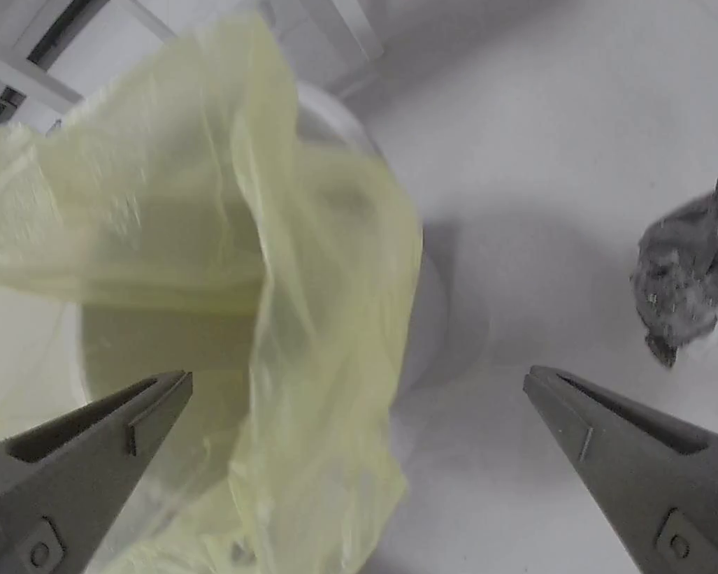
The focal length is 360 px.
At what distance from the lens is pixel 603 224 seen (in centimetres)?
30.0

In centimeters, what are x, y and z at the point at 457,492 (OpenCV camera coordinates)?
(9.1, 19.7, 32.9)

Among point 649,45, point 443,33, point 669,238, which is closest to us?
point 669,238

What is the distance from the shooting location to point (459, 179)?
361 millimetres

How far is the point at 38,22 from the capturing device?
2.907 feet

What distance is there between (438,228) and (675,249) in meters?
0.23

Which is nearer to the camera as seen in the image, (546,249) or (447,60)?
(546,249)

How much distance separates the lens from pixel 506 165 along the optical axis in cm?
34.3

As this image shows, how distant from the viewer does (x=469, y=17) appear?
37.1cm

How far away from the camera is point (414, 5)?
40.5cm

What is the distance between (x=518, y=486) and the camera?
12.14 inches

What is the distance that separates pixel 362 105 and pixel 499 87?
0.17m

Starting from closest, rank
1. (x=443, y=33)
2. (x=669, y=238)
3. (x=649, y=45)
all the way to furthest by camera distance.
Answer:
(x=669, y=238)
(x=649, y=45)
(x=443, y=33)

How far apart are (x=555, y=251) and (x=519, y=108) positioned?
0.16 meters

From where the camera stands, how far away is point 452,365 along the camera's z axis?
1.138 feet

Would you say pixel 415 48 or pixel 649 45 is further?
pixel 415 48

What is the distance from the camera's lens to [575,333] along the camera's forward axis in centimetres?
30.5

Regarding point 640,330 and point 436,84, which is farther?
point 436,84

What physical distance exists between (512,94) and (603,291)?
0.23 metres

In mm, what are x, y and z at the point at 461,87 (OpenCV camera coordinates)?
(122, -225, 368)

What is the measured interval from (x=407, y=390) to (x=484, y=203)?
0.20m

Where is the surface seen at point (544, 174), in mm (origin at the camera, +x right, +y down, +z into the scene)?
(187, -105, 326)

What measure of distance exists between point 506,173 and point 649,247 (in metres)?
0.18
